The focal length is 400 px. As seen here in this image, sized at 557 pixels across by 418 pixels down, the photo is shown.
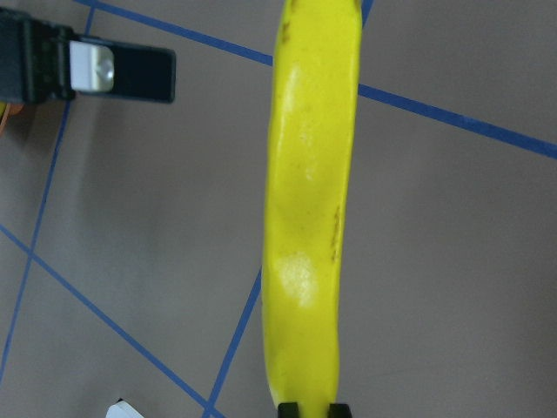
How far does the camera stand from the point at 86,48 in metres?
0.172

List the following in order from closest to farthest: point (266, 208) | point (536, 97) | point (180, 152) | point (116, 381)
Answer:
point (266, 208) → point (536, 97) → point (180, 152) → point (116, 381)

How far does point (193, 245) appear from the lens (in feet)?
1.599

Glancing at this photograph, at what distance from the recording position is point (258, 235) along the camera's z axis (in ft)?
1.450

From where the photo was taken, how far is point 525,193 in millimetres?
320

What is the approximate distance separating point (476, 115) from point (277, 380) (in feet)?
0.932

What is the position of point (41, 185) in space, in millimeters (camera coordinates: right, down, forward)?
(-376, -34, 635)

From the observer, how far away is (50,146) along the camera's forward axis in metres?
0.620

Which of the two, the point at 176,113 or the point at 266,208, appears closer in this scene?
the point at 266,208

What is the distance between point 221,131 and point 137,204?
0.162 meters

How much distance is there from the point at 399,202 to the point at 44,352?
0.604 metres

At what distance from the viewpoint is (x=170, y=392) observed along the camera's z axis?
0.509 metres

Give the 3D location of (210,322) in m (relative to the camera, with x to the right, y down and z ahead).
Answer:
(-0.081, 0.137, 0.477)

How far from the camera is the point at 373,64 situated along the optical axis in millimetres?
377

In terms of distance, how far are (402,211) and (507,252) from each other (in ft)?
0.296

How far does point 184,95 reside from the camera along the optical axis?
0.490 meters

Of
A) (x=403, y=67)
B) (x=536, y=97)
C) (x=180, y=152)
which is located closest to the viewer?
(x=536, y=97)

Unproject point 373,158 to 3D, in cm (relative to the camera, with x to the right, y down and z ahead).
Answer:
(9.0, -4.7, 37.8)

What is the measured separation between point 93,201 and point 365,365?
0.428 meters

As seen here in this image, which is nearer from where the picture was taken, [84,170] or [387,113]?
[387,113]

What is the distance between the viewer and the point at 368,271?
1.255 ft

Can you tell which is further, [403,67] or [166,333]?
[166,333]

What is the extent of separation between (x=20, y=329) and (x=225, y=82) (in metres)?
0.555
